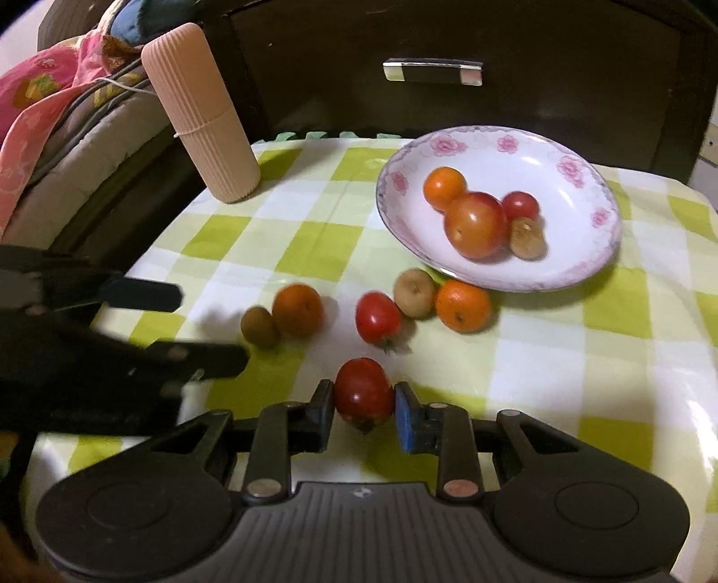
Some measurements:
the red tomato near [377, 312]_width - 0.028 metres
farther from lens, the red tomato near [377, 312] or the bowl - the bowl
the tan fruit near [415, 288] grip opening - 0.025 metres
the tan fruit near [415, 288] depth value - 0.196 metres
